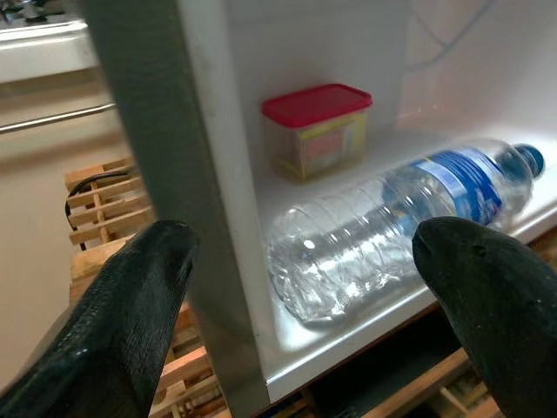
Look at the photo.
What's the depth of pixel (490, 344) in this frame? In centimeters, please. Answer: Looks like 7.3 centimeters.
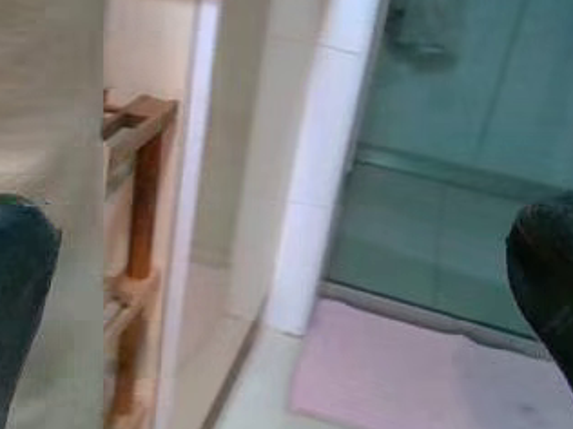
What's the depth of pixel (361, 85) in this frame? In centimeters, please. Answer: Looks like 113.6 centimeters.
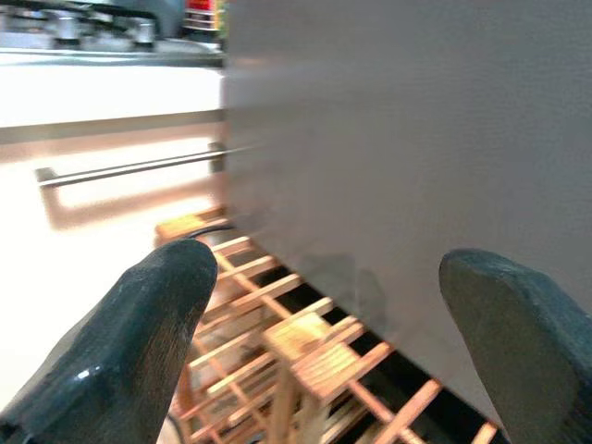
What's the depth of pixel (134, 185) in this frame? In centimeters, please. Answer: Looks like 40.5 centimeters.
